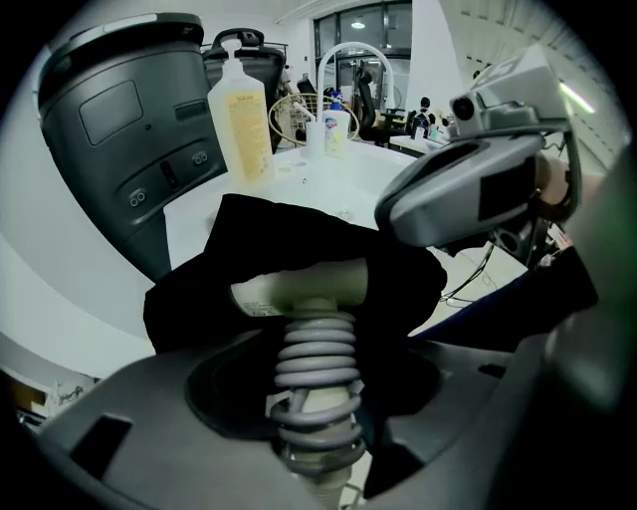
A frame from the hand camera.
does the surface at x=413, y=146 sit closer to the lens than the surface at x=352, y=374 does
No.

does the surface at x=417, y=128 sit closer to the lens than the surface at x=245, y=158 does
No.

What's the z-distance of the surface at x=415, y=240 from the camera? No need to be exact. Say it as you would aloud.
Six centimetres.

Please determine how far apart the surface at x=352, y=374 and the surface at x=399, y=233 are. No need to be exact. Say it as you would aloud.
Seven centimetres.

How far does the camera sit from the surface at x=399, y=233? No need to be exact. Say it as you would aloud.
Six centimetres.

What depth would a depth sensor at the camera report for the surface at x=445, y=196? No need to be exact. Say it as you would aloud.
Five centimetres.

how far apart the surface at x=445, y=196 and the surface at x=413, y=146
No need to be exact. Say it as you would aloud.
One hundred nine centimetres.

